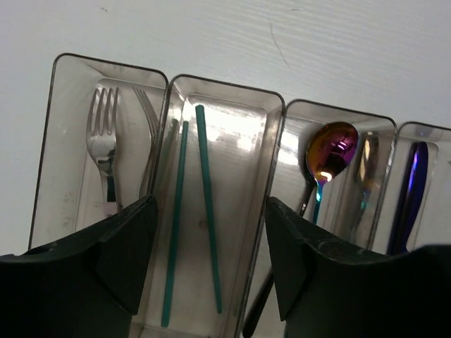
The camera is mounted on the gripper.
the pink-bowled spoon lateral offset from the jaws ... Right: 3.6 in.
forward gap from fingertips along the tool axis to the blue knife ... 2.4 in.
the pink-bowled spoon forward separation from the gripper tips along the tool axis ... 2.6 in.
